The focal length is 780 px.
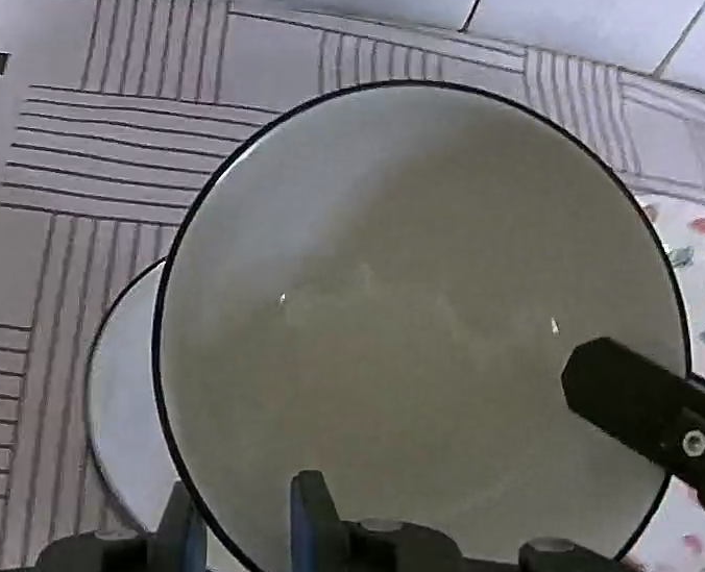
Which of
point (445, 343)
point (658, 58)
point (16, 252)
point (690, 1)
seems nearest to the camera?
point (445, 343)

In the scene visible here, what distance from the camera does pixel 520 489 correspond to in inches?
6.76

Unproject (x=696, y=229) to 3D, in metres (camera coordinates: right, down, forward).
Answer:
(0.184, -0.031, 0.386)

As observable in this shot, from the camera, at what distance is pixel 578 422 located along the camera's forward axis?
0.171m

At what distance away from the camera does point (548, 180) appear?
0.551 feet

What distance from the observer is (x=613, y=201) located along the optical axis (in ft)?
0.538

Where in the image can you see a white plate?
(126, 402)

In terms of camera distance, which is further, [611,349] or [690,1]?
[690,1]

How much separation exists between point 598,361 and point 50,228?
26.4 cm

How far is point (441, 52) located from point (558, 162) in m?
0.312

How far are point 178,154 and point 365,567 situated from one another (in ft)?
1.029

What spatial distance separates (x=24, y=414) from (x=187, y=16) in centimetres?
24.6

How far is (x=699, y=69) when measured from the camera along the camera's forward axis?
0.511 meters

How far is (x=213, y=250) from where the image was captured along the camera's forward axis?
0.157 metres

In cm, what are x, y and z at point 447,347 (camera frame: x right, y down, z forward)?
(2.2, 1.4, 17.9)

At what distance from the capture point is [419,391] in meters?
0.178

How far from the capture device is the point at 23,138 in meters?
0.356

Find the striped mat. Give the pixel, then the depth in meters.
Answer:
(48, 173), 0.353 meters

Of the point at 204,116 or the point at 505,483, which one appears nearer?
the point at 505,483
